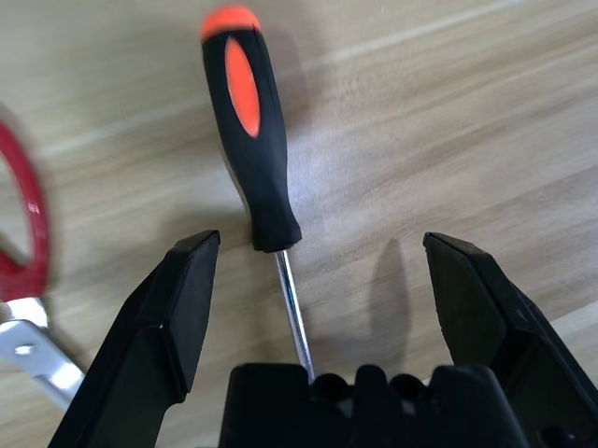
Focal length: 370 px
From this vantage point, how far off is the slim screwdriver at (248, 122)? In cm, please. 12.6 centimeters.
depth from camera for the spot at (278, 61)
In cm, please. 14.5 centimeters.
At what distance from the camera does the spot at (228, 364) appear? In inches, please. 5.5 inches.
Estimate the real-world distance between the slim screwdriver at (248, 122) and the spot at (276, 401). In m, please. 0.094 meters.
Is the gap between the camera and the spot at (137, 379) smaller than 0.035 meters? No.
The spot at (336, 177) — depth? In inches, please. 5.8 inches.
